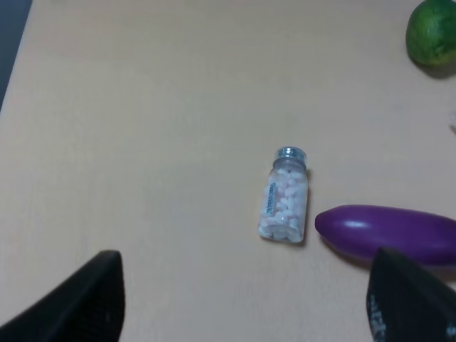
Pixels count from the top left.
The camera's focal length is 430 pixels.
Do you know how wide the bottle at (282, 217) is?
37 mm
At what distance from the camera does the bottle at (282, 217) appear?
356 mm
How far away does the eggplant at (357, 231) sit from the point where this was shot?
336 mm
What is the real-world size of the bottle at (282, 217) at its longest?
84 mm
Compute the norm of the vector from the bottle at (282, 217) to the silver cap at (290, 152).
64 mm
